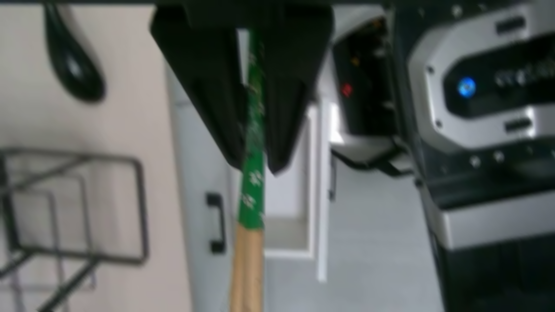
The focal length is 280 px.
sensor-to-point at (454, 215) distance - 31.7 centimeters.
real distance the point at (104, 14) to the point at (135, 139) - 11.4 centimeters.
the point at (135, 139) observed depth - 27.3 centimeters.
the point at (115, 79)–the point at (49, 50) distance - 5.4 centimeters.
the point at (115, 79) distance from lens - 26.1 centimeters.
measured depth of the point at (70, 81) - 24.8 centimeters.
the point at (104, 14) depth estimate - 24.9 centimeters.
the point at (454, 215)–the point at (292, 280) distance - 97.4 centimeters.
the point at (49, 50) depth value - 24.0 centimeters.
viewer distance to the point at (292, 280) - 116.6 centimeters.
